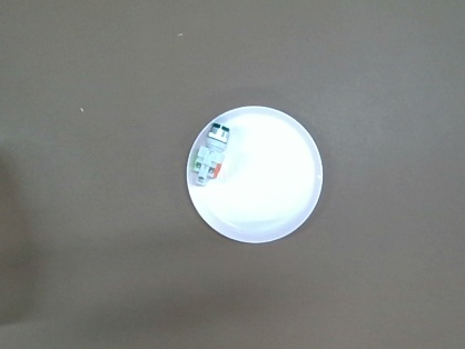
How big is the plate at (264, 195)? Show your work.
Physical size ≈ 18.4 cm
Edges: (254, 107), (254, 242)
Apparent size = 242 - 107 = 135 px
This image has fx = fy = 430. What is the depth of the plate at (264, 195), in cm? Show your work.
Distance = focal length · physical size / apparent size = 430 · 18.4 / 135 = 58.6 cm
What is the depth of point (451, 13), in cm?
57.7
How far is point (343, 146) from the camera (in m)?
0.599
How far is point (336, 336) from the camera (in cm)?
64.0
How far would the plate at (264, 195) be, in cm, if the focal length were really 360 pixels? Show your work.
Distance = focal length · physical size / apparent size = 360 · 18.4 / 135 = 49.1 cm
